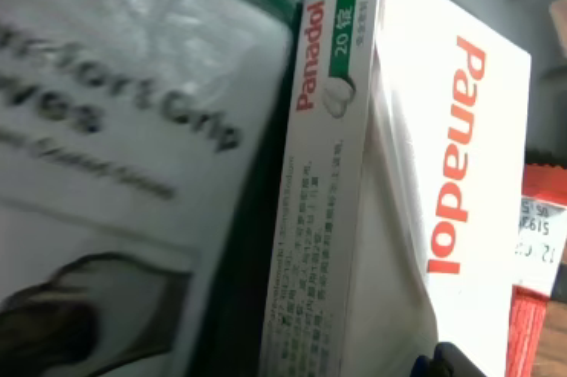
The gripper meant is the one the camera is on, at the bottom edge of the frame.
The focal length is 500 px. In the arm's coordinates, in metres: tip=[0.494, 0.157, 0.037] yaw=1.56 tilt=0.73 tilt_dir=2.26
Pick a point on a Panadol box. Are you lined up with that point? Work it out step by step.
Panadol box: at (398, 231)
Spot straight below the gripper: (330, 369)
Error right in the image ≈ 0.004 m
Error up in the image ≈ 0.028 m
Image right, in the arm's axes = (cos(yaw), sin(yaw)) = (cos(1.56), sin(1.56)) = (0.011, 1.000)
Image up, in the arm's axes = (-sin(yaw), cos(yaw)) = (-1.000, 0.011)
Move = error right * image right + error up * image up = 0.004 * (0.011, 1.000) + 0.028 * (-1.000, 0.011) = (-0.028, 0.004) m
Goal = tip + move = (0.494, 0.157) + (-0.028, 0.004) = (0.466, 0.161) m
Distance to move = sqrt((-0.028)^2 + 0.004^2) = 0.028 m
Lined up (within 0.02 m)? 0.028 >= 0.02, so no
